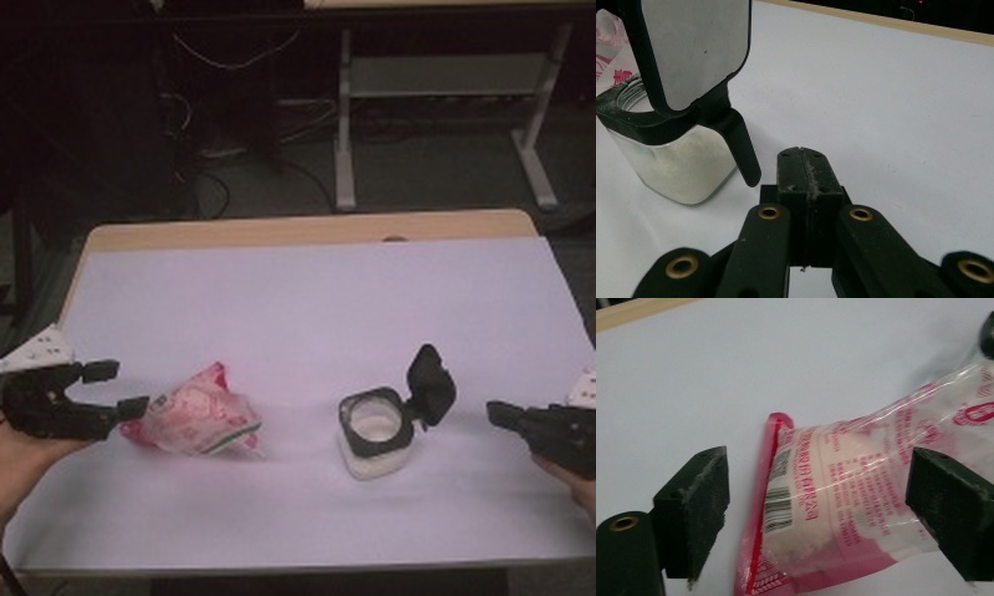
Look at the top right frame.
Compute the depth of the spot at pixel <810, 14> in camera coordinates.
(A) 21.5 cm (B) 45.4 cm
-> (B)
Please tell me the depth of the spot at pixel <611, 259> as seen from the camera.
(A) 8.4 cm (B) 17.0 cm (C) 34.0 cm (D) 4.2 cm
-> (B)
Distance from camera: which is greater, the spot at pixel <683, 201> or the spot at pixel <708, 77>?
(A) the spot at pixel <683, 201> (B) the spot at pixel <708, 77>
-> (A)
Guess how far the spot at pixel <704, 76> is from the lens.
(A) 3.2 cm (B) 13.2 cm (C) 6.5 cm
-> (B)
